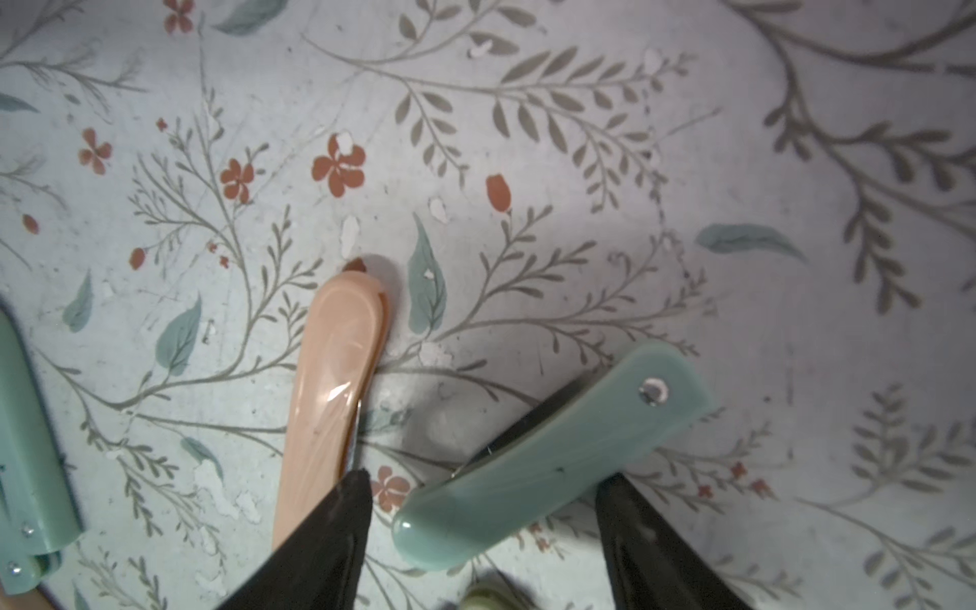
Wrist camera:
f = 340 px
**wondering how long the flat-lying mint knife at pixel 618,412 is**
I'd guess 9.6cm.

